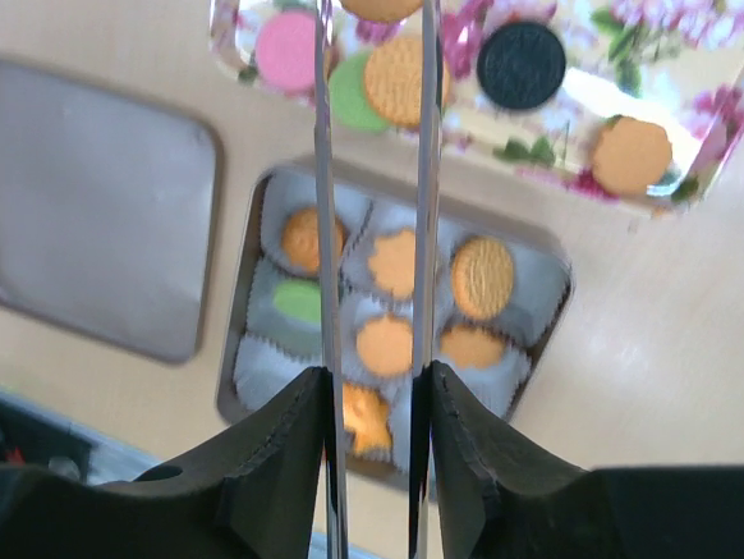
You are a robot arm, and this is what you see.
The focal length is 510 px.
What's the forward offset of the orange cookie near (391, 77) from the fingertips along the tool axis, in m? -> 0.186 m.
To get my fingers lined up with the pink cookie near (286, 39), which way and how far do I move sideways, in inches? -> 2.1 in to the left.
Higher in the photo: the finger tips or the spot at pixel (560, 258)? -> The spot at pixel (560, 258).
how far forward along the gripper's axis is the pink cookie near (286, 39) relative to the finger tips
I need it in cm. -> 21.7 cm.
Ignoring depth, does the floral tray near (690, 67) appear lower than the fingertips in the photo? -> No.
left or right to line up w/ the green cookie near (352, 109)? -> Left.
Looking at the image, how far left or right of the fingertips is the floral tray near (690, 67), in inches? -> 6.4 in to the right.
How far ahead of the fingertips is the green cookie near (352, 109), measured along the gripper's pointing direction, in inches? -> 7.2 in.
